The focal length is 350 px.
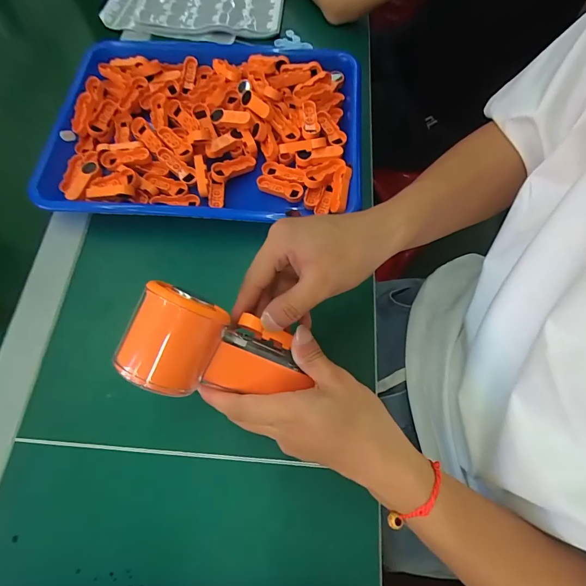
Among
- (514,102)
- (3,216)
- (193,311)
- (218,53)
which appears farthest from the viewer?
(3,216)

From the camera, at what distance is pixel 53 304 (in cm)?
33.9

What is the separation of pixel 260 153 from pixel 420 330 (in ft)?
0.853

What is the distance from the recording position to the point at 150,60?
0.414 metres

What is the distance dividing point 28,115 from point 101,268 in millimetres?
720

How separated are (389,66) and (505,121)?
1.645 ft

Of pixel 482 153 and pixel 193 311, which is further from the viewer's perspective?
pixel 482 153

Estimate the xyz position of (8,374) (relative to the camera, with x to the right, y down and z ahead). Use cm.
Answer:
(-25.1, 7.2, 31.0)

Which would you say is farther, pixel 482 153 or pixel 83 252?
pixel 83 252

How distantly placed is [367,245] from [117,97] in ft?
1.191

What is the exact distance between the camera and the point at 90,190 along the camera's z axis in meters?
0.350

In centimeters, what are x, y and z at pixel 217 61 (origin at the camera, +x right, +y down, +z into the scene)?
(-9.1, -27.7, 42.0)

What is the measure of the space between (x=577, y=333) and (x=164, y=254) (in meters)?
0.343

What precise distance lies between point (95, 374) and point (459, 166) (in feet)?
1.187

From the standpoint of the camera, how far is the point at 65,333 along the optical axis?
0.329 metres

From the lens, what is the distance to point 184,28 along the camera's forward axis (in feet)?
1.506

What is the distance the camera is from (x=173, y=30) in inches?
18.07

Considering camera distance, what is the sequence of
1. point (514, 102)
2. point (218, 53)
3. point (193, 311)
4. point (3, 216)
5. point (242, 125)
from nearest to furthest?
1. point (193, 311)
2. point (514, 102)
3. point (242, 125)
4. point (218, 53)
5. point (3, 216)

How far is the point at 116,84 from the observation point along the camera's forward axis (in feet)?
1.342

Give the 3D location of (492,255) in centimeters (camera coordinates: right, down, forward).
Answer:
(16.9, -3.2, 29.7)

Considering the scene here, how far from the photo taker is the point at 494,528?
22.9cm

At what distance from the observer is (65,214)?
340 millimetres

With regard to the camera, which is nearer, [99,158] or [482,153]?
[482,153]
